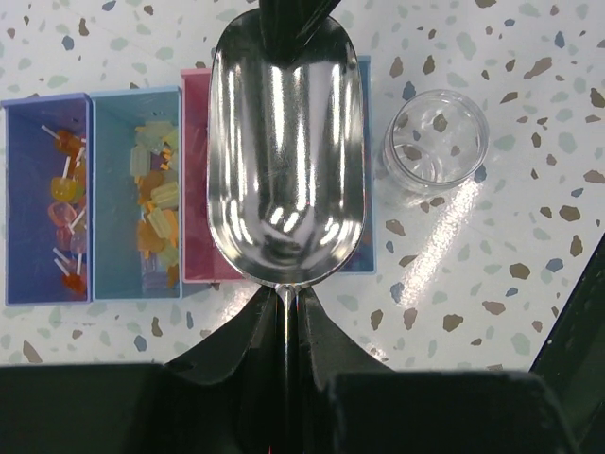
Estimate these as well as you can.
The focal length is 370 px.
When you look at this picture and think about how far things are from the camera, which would you say is nearer, the surface at x=528, y=270 or the surface at x=91, y=172? -> the surface at x=91, y=172
depth from camera for the surface at x=518, y=102 -> approximately 34.5 cm
Tell me the distance from the camera to the surface at x=429, y=258. -> approximately 34.2 cm
How far does the camera sit from the surface at x=27, y=345? -> approximately 36.1 cm
